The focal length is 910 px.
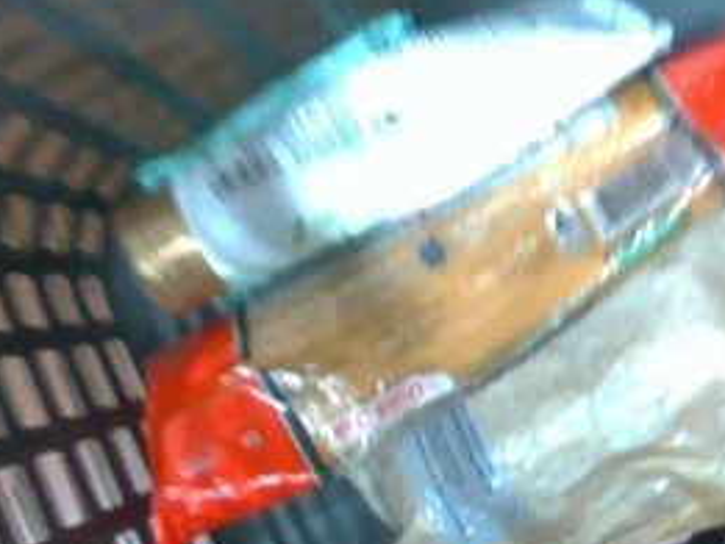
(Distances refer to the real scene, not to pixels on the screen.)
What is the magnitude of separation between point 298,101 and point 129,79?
0.218 ft

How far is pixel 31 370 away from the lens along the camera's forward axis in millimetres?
316

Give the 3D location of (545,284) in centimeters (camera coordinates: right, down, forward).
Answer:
(6.7, 0.4, 32.3)

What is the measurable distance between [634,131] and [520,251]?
0.061 m

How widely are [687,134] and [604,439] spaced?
0.376ft

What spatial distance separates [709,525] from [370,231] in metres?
0.160

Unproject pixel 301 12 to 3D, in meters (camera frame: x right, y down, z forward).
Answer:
(-0.021, -0.089, 0.310)

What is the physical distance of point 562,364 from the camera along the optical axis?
1.076ft

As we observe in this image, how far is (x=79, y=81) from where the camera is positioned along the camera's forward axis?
0.292 meters

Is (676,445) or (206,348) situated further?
(206,348)

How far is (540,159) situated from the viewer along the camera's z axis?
329mm

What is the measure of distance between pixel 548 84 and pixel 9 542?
0.232 metres

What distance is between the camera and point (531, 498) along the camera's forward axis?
327mm

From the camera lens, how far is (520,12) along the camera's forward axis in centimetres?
36.2

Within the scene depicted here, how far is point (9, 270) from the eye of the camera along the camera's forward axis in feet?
1.069

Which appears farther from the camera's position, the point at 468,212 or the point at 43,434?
the point at 468,212

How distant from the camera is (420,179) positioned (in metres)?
0.331

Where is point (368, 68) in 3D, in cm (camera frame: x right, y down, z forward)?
(0.3, -7.7, 33.7)

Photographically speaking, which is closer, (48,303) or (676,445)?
(676,445)

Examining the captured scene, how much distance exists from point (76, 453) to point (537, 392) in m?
0.163

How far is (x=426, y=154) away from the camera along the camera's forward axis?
331 mm
